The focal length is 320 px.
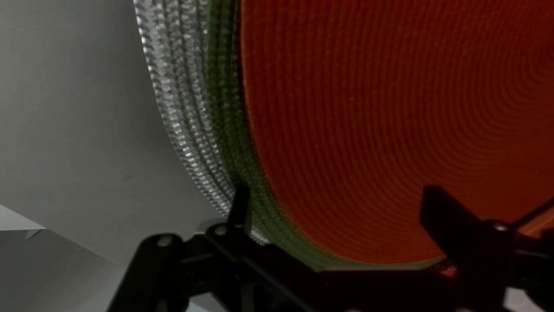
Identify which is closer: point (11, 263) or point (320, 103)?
point (320, 103)

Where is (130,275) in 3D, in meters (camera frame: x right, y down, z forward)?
(-0.043, 0.034, 0.092)

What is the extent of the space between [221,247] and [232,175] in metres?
0.048

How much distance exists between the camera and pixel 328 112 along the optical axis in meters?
0.147

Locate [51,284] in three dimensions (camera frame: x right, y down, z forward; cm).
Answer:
(-39.8, 22.2, 55.7)

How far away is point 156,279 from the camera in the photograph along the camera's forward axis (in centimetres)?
9.0

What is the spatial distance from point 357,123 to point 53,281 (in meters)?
0.633

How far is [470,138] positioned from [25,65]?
0.225m

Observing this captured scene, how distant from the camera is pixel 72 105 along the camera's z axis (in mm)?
125

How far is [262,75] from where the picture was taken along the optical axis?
0.412ft

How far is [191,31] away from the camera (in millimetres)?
112

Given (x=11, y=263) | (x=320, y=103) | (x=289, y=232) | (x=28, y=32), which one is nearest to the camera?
(x=28, y=32)

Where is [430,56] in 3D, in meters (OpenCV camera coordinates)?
(0.074, -0.049, 0.155)

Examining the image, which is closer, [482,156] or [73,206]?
[73,206]

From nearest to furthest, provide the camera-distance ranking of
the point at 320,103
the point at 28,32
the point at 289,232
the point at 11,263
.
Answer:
the point at 28,32 → the point at 320,103 → the point at 289,232 → the point at 11,263

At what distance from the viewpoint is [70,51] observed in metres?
0.115

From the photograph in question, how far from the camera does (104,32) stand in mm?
115

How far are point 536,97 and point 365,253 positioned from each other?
0.474 ft

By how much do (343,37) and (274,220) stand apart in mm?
98

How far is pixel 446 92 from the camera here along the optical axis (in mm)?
170

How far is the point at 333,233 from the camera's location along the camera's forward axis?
0.637 ft

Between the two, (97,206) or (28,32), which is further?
(97,206)

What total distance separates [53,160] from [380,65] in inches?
5.88
